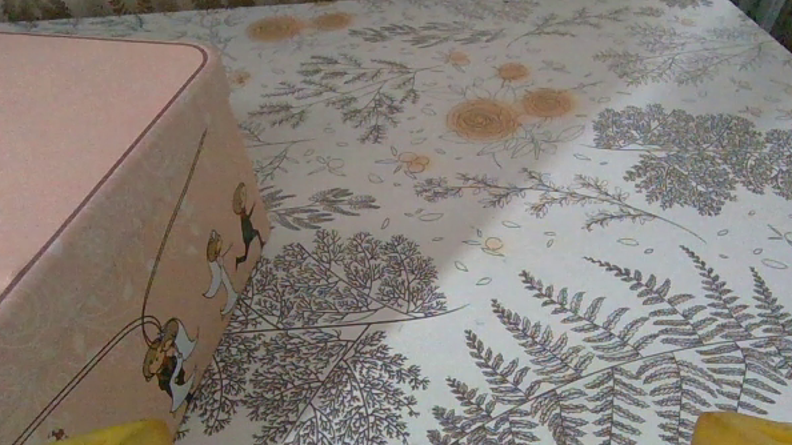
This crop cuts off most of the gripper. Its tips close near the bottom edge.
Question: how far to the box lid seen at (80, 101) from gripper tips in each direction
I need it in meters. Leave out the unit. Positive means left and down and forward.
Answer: +0.104, -0.045, +0.090

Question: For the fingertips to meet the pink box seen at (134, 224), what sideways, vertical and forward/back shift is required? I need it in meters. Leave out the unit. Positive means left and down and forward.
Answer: +0.080, -0.018, +0.060

